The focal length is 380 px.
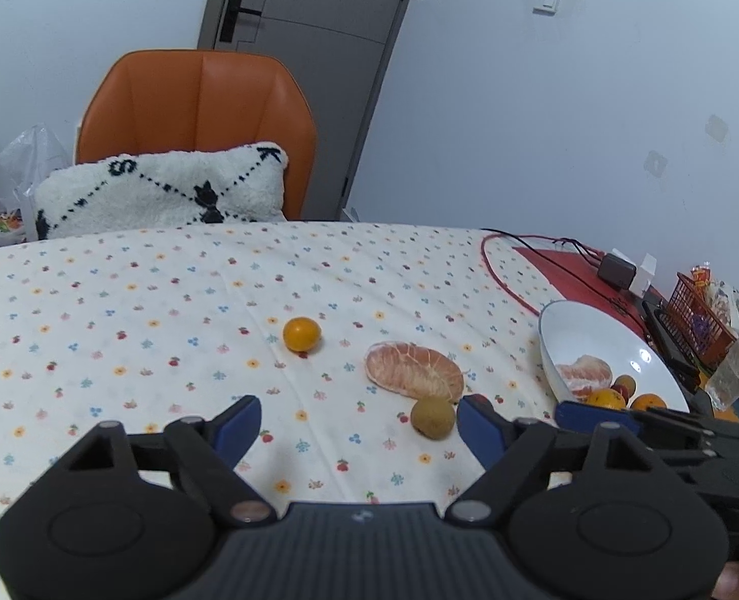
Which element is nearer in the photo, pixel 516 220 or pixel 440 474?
pixel 440 474

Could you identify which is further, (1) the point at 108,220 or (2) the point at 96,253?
(1) the point at 108,220

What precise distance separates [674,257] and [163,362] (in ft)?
3.178

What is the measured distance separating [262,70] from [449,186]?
854 millimetres

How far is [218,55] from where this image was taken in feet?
2.041

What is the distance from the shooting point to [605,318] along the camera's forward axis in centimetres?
36.3

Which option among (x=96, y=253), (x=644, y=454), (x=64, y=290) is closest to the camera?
(x=644, y=454)

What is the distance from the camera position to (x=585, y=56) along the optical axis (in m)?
0.765

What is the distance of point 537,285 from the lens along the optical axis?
0.458 metres

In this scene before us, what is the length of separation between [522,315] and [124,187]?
59.9 centimetres

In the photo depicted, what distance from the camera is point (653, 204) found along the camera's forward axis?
697mm

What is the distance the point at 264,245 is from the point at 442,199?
1.142 m

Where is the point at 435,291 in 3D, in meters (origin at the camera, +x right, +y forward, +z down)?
(0.066, 0.372, -0.009)

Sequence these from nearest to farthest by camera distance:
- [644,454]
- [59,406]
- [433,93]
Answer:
[644,454] → [59,406] → [433,93]

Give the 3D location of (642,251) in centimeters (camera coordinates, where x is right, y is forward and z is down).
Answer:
(66.6, 73.9, -12.3)

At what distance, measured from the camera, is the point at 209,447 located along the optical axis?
0.083 m

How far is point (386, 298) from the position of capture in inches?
13.30

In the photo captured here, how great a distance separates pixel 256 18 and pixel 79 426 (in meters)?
1.649

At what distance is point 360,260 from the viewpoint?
37.6cm

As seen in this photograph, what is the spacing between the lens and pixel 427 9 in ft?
4.216

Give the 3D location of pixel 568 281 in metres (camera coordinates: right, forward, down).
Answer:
(0.297, 0.509, -0.029)

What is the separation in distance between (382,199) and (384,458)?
161.6 cm

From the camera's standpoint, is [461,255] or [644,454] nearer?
[644,454]
